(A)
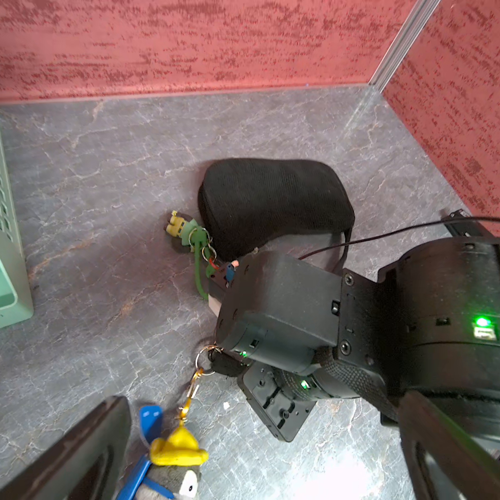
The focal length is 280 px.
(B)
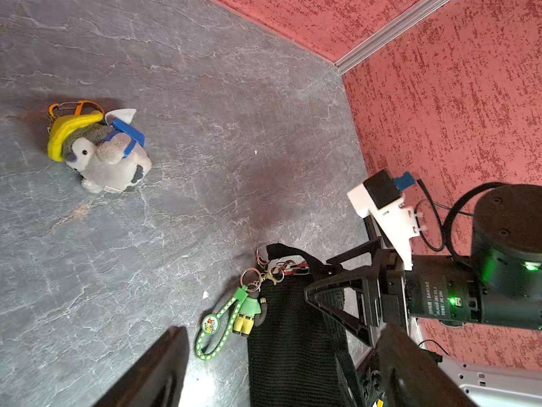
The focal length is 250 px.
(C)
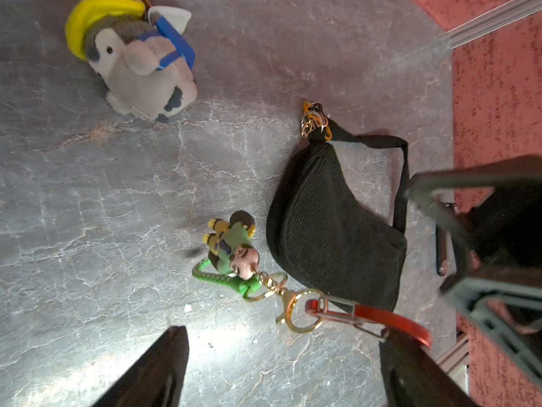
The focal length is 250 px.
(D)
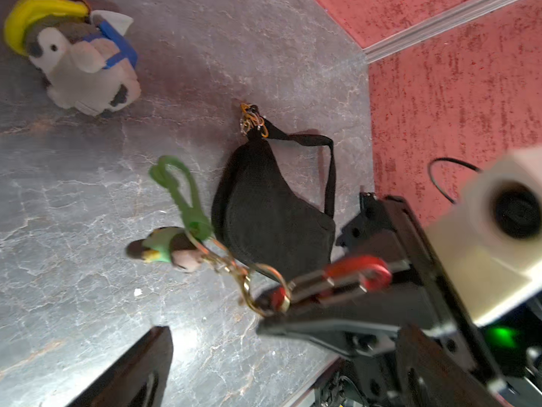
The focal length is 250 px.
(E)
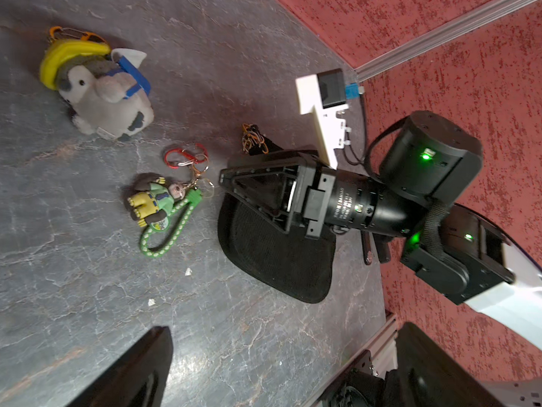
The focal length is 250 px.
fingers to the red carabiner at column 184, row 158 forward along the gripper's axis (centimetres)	24.3
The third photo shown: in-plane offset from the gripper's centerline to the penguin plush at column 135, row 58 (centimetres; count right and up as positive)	(-9.8, 8.6)
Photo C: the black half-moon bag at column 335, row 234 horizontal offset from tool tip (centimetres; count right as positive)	6.9
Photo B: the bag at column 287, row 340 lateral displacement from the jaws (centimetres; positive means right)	0.7
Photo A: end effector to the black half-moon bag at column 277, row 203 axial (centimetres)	38.0
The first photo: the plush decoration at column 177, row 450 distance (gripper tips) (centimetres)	23.6
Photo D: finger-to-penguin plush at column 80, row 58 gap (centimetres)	22.5
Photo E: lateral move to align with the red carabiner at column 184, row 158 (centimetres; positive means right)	-12.5
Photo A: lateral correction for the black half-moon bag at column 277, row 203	right
